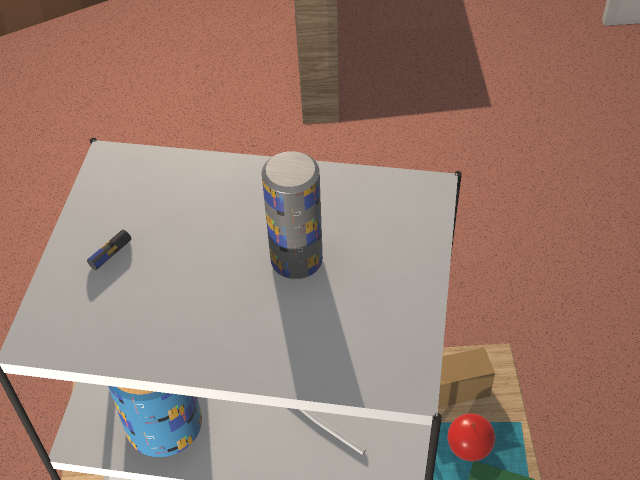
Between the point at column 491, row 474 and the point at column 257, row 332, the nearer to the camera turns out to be the point at column 257, row 332.
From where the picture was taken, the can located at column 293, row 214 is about 0.87 m away.
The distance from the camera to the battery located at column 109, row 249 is 0.97 m.
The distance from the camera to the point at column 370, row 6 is 3.57 m.
